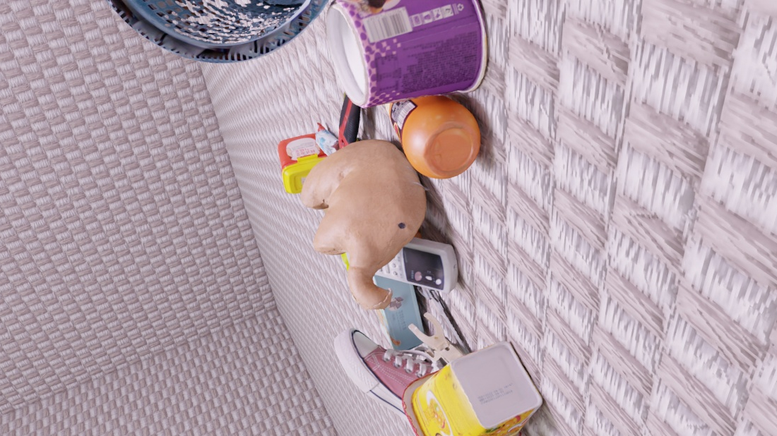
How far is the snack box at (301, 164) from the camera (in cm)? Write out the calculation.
Endpoints: (299, 135), (299, 193)
Real size ≈ 9.8 cm
Apparent size = 193 − 135 = 58 px
Focal length ≈ 650 px
Distance = focal length × real size ÷ apparent size = 650 × 9.8 ÷ 58 = 109.8 cm
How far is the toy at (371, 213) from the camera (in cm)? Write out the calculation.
Endpoints: (364, 140), (365, 309)
Real size ≈ 18.9 cm
Apparent size = √((365 − 364)² + (309 − 140)²) = 169 px
Distance = focal length × real size ÷ apparent size = 650 × 18.9 ÷ 169 = 72.7 cm
